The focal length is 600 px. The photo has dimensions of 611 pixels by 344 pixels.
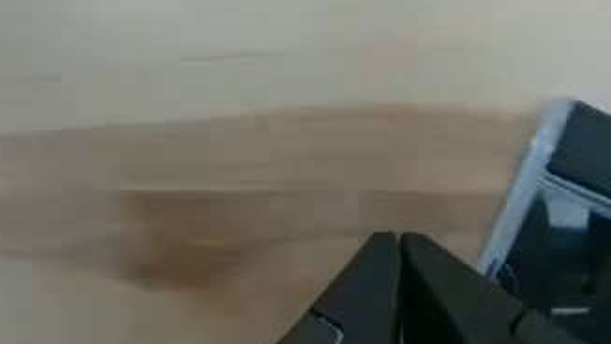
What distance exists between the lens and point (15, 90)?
0.104 metres

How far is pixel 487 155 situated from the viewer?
0.319 feet

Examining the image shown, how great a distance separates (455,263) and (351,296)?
0.020 meters

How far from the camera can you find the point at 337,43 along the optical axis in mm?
98

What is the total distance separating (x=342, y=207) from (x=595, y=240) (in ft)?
0.143

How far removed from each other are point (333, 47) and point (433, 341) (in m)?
0.048

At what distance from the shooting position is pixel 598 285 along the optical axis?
3.94 inches

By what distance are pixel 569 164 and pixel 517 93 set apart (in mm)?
15

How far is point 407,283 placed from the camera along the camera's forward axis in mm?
90

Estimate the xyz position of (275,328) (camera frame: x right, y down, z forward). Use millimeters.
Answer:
(-5, 26, 104)

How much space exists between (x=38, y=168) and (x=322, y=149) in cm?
4.8

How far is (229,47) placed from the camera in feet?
0.327

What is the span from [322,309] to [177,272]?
0.123 ft

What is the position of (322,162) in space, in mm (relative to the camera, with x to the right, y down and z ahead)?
(3, -2, 100)

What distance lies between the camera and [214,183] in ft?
0.335

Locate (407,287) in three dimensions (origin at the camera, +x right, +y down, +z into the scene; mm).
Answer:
(15, 17, 89)

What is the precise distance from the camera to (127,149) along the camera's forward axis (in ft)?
0.338

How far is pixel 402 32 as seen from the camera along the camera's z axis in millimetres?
97
